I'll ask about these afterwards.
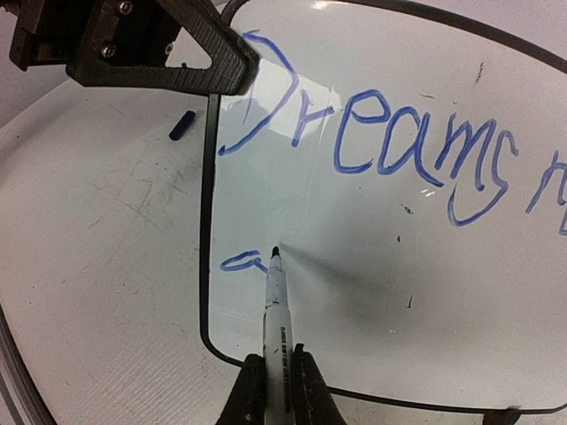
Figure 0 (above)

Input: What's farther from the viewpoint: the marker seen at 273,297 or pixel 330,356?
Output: Pixel 330,356
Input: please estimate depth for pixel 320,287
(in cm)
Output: 14.2 centimeters
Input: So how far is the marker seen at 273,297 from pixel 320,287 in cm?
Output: 3.8 centimeters
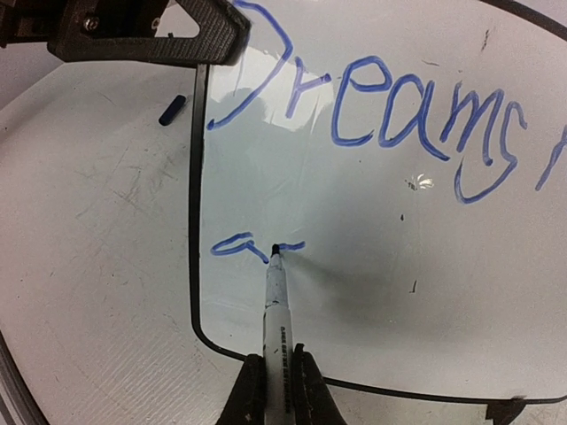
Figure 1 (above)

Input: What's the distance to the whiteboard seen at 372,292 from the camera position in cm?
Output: 13.1 centimeters
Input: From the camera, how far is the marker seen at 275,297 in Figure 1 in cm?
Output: 11.1 centimeters
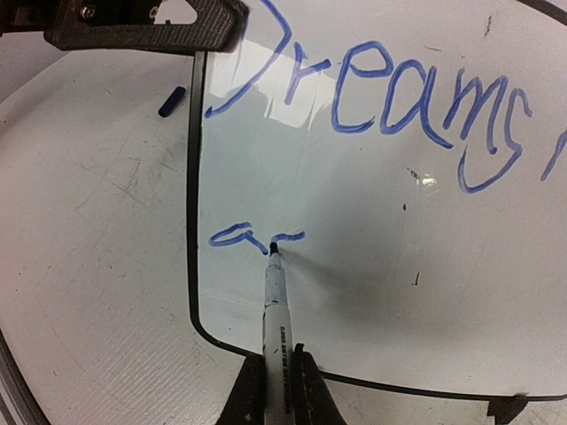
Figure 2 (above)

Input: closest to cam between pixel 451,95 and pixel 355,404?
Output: Pixel 451,95
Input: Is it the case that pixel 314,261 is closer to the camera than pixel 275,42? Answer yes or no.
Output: No
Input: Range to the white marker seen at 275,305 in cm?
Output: 10.6 centimeters
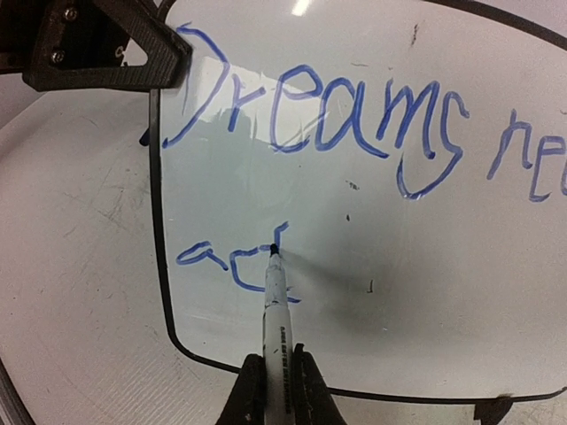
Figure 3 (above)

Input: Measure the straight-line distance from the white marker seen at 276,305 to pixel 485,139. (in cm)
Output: 10.2 centimeters
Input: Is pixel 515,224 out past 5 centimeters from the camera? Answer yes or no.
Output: Yes
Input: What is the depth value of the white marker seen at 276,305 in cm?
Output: 10.6 centimeters
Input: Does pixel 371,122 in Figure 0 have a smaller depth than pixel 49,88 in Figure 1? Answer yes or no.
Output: Yes
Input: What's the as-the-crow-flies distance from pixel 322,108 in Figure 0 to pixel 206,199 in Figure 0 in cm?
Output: 6.8 centimeters
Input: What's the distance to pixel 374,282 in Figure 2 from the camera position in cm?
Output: 12.7 centimeters
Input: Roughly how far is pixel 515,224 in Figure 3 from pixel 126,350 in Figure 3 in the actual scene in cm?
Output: 25.7 centimeters
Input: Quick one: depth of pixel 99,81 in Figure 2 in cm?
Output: 35.0 centimeters
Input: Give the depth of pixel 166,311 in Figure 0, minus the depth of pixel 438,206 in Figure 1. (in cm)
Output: 11.3 centimeters
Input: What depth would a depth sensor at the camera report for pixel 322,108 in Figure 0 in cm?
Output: 11.3 centimeters
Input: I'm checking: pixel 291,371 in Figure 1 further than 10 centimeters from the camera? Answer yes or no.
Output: No
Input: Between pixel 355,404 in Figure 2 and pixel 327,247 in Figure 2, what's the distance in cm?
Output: 12.7 centimeters
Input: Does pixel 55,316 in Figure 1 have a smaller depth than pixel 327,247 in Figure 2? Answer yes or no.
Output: No
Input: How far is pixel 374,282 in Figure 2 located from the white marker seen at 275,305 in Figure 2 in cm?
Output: 4.8 centimeters
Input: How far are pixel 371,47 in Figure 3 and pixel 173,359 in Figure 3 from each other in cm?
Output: 22.3 centimeters
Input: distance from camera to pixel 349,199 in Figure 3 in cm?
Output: 11.8 centimeters
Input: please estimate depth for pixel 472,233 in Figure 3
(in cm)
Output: 11.0 centimeters
